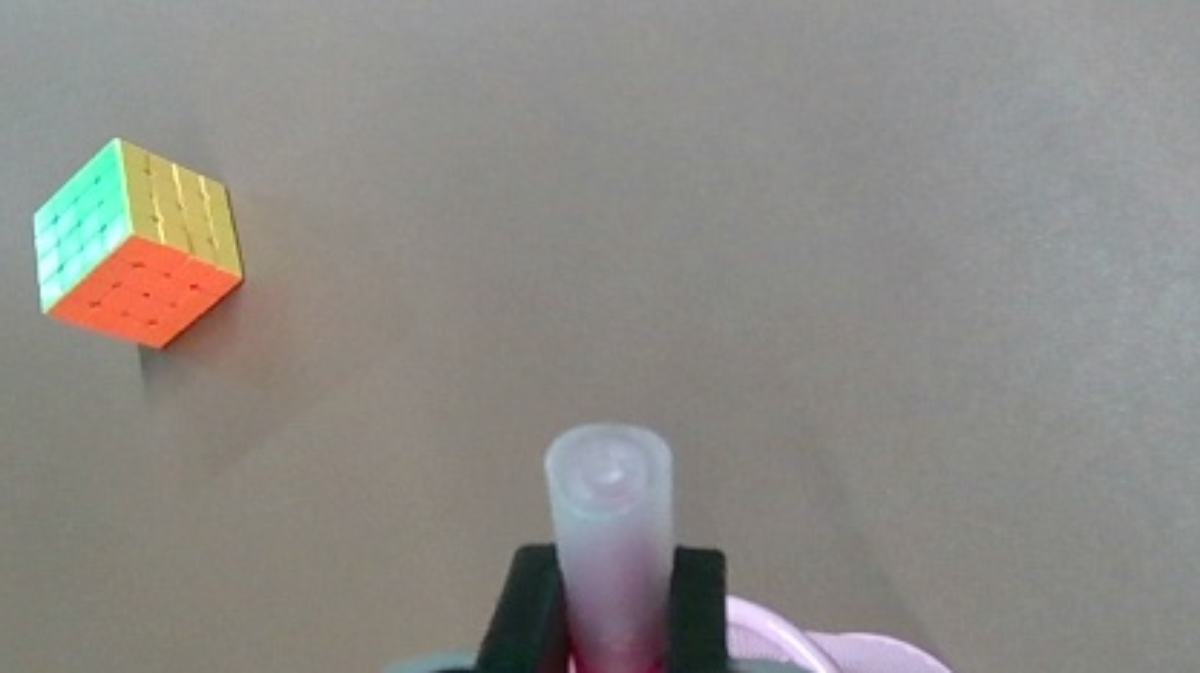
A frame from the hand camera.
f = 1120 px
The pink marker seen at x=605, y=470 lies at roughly 5.8 inches from the camera.
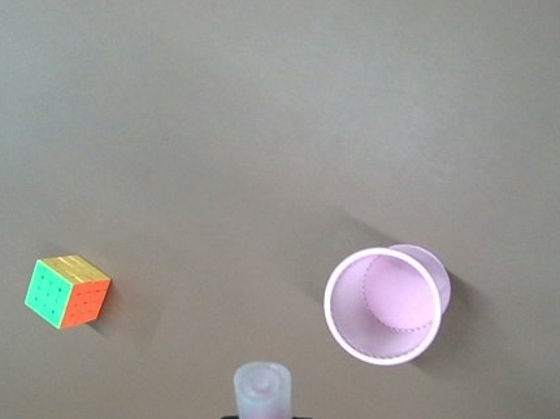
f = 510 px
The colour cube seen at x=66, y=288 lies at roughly 21.8 inches from the camera.
